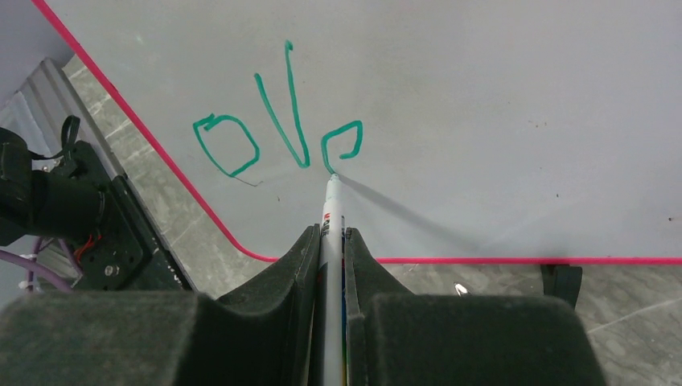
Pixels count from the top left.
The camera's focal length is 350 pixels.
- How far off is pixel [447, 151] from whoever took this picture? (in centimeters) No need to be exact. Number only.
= 16
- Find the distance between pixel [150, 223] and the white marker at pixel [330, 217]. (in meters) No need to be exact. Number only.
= 0.29
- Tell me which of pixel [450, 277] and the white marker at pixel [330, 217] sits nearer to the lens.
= white marker at pixel [330, 217]
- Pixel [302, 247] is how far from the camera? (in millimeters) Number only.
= 119
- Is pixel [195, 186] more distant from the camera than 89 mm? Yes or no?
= yes
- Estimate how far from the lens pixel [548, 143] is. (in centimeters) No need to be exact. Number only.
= 15
